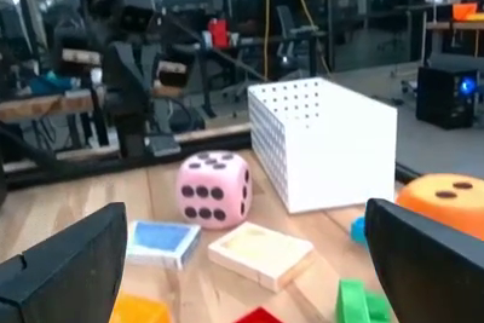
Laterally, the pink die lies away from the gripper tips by 1.6cm to the left.
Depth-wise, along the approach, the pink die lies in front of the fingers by 33.6cm.
